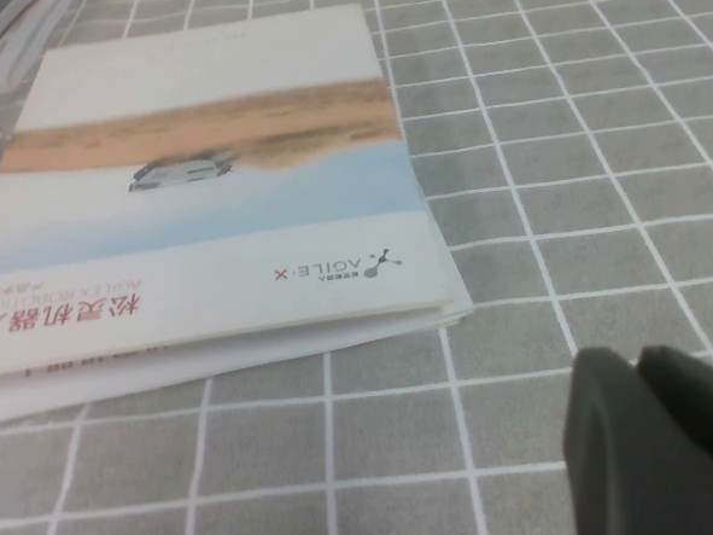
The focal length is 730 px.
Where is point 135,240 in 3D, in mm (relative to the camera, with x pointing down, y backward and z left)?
(-12, -325, 99)

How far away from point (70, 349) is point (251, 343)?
0.069 meters

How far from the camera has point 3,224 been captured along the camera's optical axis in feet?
1.139

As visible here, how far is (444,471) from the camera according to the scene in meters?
0.247

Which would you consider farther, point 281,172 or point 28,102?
point 28,102

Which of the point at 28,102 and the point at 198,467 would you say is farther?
the point at 28,102

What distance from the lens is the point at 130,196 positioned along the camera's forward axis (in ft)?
1.155

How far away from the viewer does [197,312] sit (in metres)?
0.288

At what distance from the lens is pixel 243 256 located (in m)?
0.309

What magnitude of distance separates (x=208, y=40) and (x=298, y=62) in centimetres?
7.5

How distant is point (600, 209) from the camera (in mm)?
337

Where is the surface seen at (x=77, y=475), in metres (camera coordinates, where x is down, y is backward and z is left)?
(0.075, -0.264, 0.101)

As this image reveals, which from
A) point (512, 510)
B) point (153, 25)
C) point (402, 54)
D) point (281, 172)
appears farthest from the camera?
point (153, 25)

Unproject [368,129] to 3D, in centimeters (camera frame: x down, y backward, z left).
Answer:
(-7.0, -37.2, -0.6)

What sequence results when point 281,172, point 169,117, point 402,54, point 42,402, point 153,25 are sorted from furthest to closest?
point 153,25 → point 402,54 → point 169,117 → point 281,172 → point 42,402

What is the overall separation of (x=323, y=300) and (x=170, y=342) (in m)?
0.061

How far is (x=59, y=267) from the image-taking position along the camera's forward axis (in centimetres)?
31.8

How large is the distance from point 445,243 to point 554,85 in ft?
0.494

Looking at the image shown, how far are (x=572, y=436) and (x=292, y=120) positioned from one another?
0.976 ft

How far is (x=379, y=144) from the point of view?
361mm

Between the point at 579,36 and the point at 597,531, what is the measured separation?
0.416 m

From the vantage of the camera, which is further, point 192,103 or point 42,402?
point 192,103

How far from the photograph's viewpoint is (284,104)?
0.400 metres
